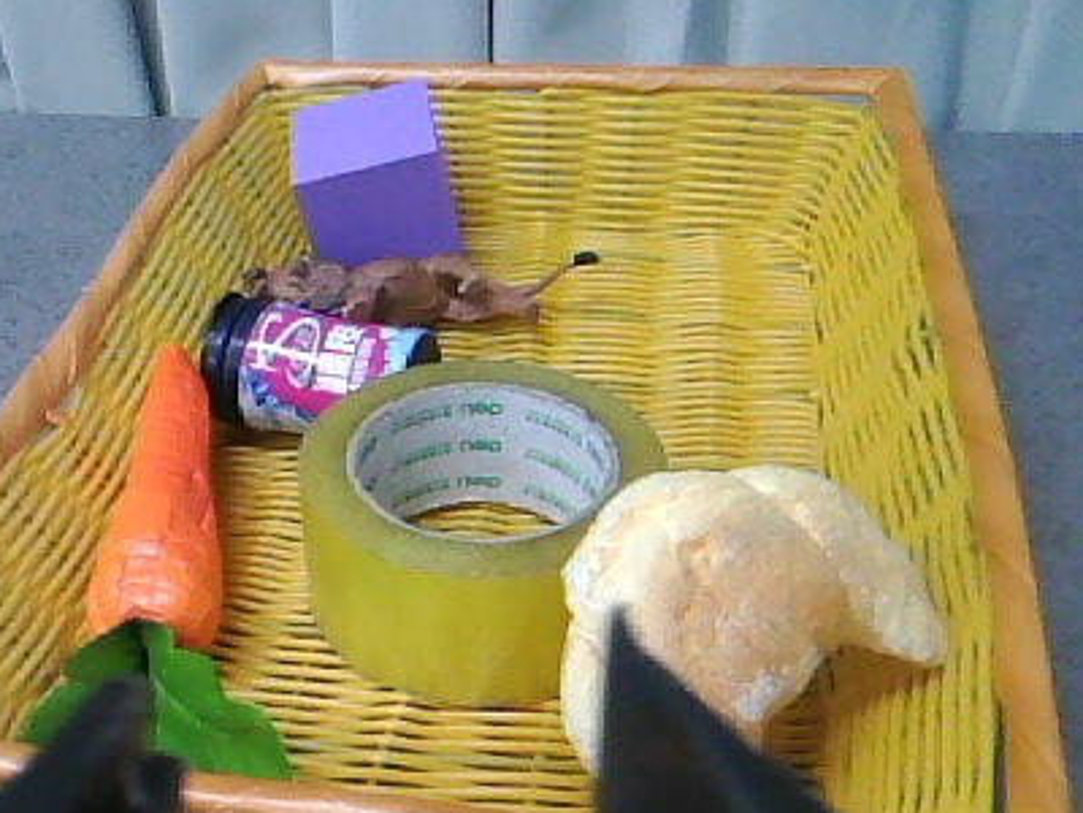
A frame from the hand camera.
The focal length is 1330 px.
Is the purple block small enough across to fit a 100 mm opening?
yes

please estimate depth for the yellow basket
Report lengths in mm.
542 mm

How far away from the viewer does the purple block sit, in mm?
527 mm

